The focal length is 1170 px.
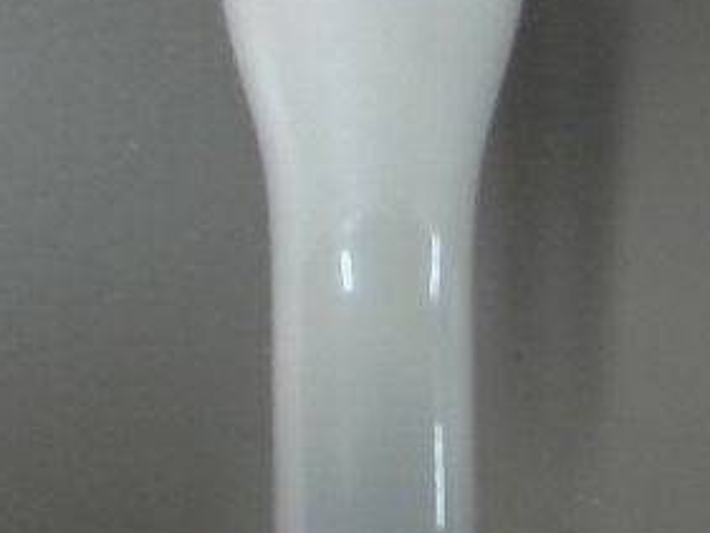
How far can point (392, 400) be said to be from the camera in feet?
0.451

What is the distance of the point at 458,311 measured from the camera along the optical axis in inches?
5.50

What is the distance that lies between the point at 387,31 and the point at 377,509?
0.055 metres

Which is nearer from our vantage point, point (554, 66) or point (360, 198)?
point (360, 198)

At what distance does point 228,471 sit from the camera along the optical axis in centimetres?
30.4

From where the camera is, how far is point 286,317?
0.463 feet

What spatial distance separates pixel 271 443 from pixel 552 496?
7.5cm

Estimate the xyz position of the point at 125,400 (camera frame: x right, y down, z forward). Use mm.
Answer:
(-58, 34, 295)

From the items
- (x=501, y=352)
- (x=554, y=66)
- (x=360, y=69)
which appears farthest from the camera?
(x=501, y=352)

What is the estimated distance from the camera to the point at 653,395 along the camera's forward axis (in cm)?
30.5

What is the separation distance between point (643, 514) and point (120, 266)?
0.496 feet

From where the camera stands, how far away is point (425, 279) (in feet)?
0.451

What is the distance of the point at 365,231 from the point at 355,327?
0.011m

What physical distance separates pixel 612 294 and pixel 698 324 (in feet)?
0.078

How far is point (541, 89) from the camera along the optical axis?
277 mm

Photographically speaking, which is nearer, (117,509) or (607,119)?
(607,119)

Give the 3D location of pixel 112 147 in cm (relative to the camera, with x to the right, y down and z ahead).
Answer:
(-5.8, -2.8, 27.4)

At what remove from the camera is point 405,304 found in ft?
0.450

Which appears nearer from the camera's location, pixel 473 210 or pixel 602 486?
pixel 473 210

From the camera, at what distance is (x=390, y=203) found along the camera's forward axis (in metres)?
0.136

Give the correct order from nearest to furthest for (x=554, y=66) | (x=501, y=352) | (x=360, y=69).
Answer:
(x=360, y=69) → (x=554, y=66) → (x=501, y=352)

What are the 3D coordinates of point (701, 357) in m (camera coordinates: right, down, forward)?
(0.087, 0.023, 0.302)
